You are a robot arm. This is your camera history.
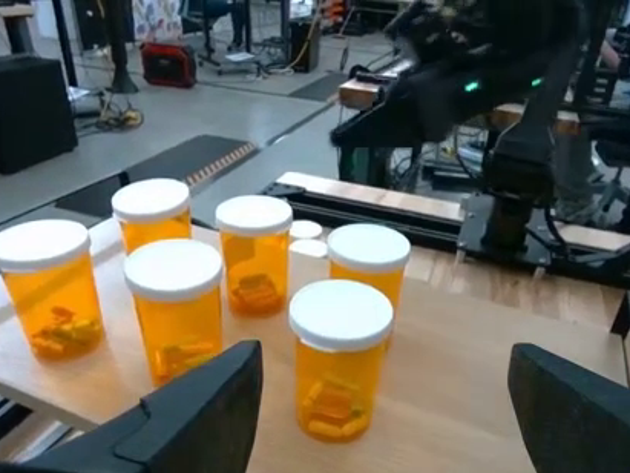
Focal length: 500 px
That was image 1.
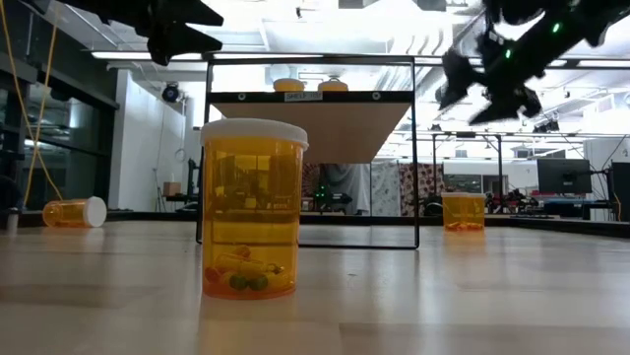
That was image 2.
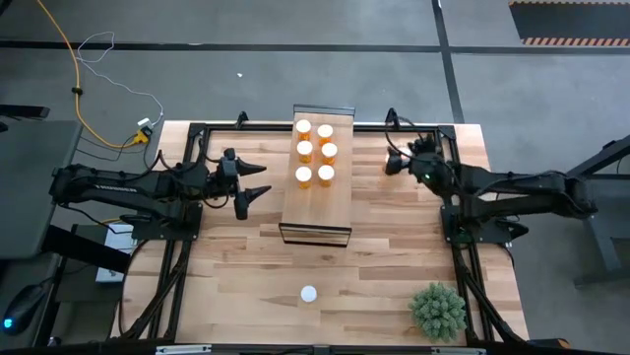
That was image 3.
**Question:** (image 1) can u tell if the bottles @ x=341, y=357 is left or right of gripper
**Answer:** left

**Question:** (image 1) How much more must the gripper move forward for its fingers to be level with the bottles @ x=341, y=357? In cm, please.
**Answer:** ~8.5 cm

